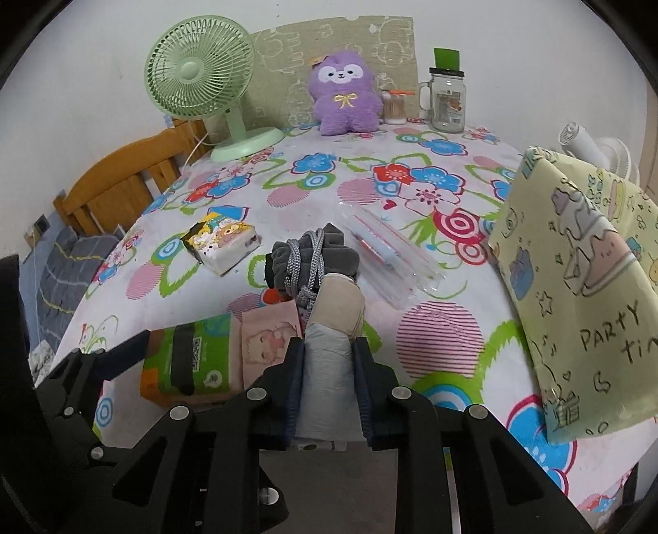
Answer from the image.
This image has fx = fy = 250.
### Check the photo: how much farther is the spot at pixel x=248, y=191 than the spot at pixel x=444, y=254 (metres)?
0.129

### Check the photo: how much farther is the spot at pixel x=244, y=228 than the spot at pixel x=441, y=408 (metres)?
0.139

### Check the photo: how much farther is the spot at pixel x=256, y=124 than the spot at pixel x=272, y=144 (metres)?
0.090

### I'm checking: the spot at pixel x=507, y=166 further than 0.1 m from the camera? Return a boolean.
true

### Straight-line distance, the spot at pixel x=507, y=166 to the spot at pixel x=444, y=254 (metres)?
0.264

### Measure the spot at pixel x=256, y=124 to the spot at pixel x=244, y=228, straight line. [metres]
0.505

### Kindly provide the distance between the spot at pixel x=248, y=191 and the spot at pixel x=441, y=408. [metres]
0.328

